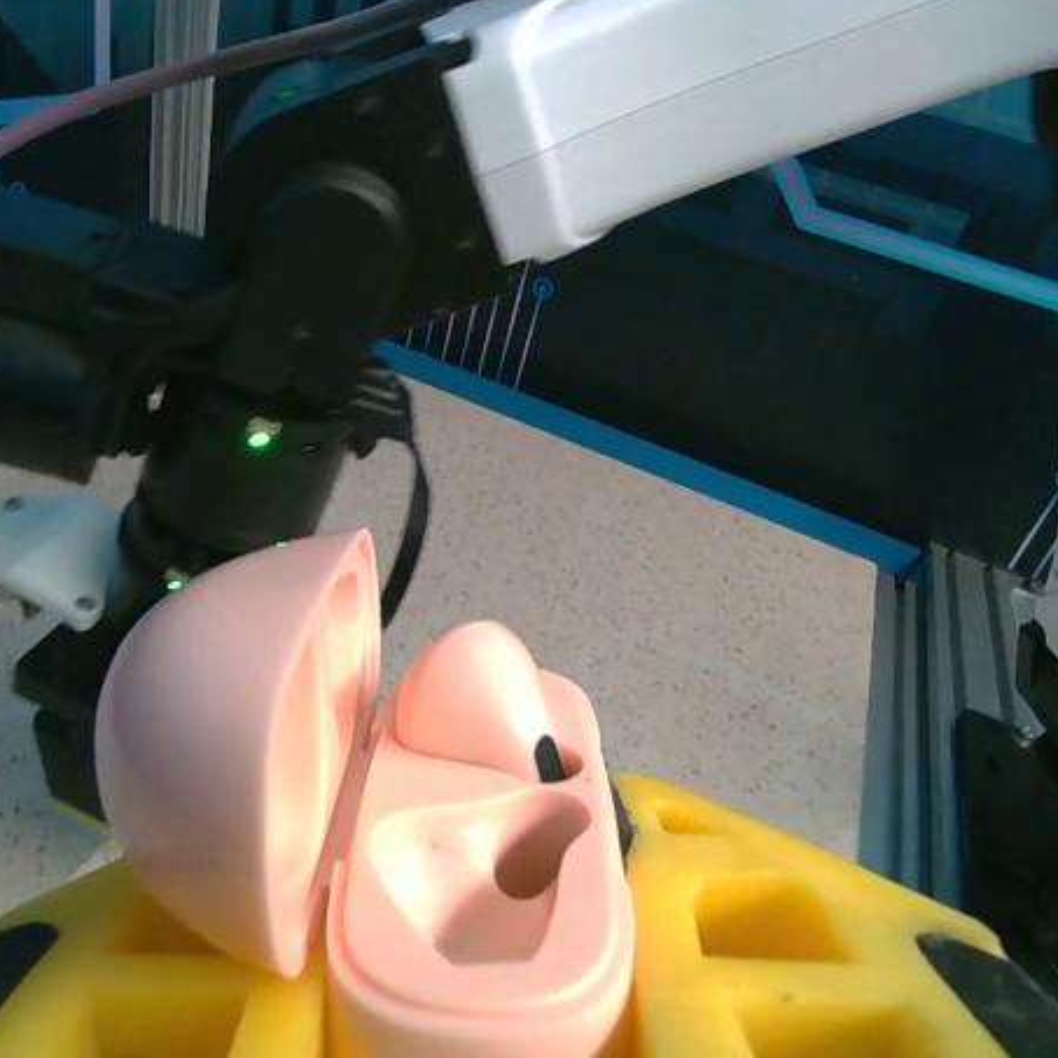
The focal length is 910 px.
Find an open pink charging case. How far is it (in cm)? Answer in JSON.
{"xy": [475, 907], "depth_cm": 6.5}
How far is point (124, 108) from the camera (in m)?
0.78
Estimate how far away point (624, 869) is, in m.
0.07
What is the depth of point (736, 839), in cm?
7.3
